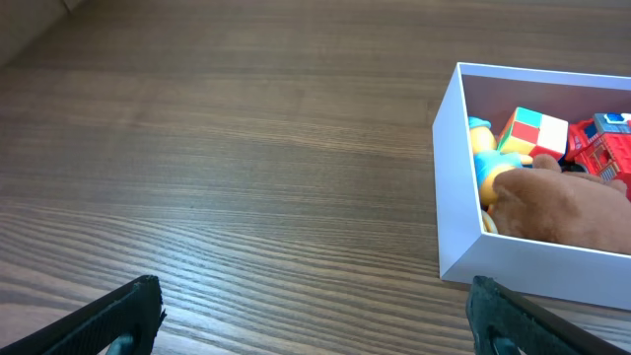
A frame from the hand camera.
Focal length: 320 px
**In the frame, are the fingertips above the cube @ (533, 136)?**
No.

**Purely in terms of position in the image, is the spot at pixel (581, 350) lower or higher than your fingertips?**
Lower.

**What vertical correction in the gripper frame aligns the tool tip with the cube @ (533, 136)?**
Down by 2.8 cm.

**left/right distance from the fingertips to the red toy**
Right by 26.6 cm.

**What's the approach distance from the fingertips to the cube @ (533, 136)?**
Approximately 22.6 cm.

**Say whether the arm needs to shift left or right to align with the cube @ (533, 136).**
Right.

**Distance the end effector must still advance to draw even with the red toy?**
Approximately 21.5 cm.

